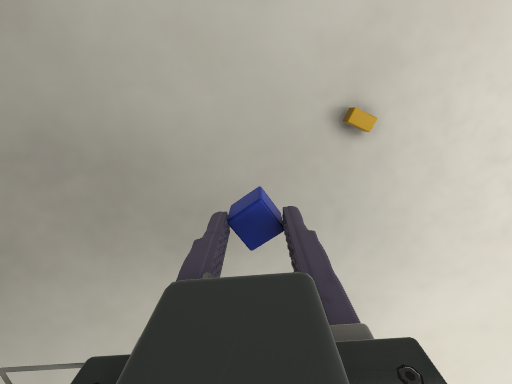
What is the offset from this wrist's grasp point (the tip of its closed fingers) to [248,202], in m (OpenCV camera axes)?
(-0.005, -0.013, -0.007)

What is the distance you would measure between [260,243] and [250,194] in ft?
0.121

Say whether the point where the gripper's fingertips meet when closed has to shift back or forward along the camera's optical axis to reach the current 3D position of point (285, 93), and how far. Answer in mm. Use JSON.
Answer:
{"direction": "forward", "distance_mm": 138}

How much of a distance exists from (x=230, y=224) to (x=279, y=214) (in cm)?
4.0

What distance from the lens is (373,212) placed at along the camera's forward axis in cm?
36.1

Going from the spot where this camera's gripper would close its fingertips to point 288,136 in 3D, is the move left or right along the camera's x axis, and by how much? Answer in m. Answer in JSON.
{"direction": "right", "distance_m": 0.046}

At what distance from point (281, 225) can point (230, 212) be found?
3.8cm

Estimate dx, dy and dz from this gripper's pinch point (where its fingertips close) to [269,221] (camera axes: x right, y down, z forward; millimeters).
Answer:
(9, 0, -11)

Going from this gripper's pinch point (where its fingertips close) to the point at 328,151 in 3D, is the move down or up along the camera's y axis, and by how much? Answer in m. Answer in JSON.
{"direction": "up", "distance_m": 0.078}

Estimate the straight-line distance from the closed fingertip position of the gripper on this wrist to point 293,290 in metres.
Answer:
0.125

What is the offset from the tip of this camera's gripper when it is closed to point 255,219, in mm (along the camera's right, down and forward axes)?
(0, -1, -11)

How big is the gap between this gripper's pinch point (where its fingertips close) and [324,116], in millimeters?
214

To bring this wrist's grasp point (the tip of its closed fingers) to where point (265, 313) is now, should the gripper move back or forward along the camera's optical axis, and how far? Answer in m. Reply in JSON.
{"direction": "back", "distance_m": 0.129}

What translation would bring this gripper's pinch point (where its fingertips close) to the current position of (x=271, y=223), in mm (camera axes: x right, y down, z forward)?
(11, 2, -10)

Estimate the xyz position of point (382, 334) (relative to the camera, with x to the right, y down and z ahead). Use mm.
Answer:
(244, 275, 445)

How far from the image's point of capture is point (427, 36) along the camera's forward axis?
0.284m

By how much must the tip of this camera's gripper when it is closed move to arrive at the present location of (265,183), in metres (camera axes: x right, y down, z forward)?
(0.014, -0.033, 0.179)

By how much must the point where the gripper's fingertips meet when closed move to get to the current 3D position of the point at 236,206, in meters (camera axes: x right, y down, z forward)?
(-0.014, -0.009, 0.003)

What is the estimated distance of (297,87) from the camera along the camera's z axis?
303mm

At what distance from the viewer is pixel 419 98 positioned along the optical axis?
307 mm
